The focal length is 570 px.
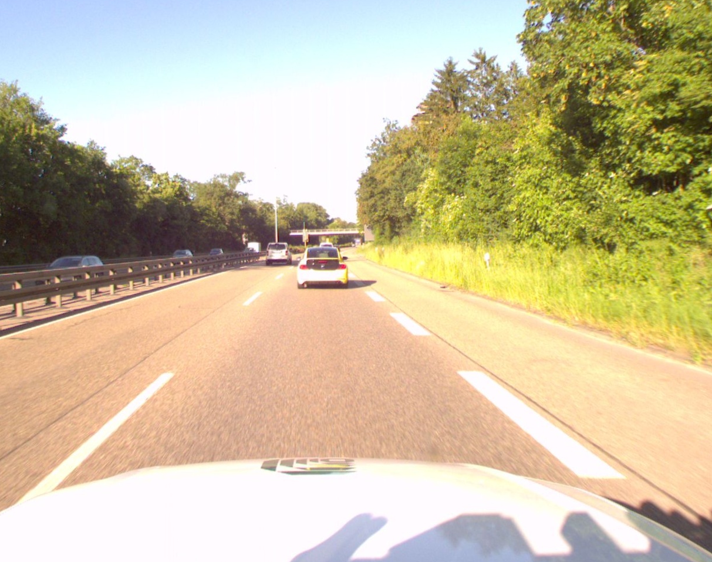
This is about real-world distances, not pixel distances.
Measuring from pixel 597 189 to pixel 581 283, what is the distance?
364 centimetres

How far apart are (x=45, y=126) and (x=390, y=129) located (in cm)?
3401

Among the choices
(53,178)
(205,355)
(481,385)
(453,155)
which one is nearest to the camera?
(481,385)

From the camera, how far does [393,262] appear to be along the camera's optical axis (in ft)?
119

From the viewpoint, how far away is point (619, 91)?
14854mm

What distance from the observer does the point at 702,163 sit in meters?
12.8

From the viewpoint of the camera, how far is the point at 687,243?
13166 mm

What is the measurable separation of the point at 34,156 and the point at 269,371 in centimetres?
4199

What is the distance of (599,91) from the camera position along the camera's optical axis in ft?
44.9

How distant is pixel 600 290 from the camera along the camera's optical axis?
38.7ft

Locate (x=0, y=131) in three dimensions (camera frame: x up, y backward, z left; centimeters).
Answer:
(1062, -3815, 2587)

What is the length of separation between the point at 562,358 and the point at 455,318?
13.0ft

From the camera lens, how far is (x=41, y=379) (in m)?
6.34

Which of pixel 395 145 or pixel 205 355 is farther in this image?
pixel 395 145

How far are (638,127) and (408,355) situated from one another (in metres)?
8.45

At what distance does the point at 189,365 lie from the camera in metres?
7.20

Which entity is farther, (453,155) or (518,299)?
(453,155)

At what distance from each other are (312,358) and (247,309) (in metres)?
6.06

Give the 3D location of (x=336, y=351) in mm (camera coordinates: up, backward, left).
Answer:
(-976, -8240, 328)

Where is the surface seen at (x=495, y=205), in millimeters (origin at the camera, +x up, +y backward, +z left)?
(3606, -27595, -6417)

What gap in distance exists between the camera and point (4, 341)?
883 cm

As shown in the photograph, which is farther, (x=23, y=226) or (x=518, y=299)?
(x=23, y=226)

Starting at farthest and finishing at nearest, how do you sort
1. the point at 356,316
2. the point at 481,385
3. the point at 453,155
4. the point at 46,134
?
the point at 46,134
the point at 453,155
the point at 356,316
the point at 481,385
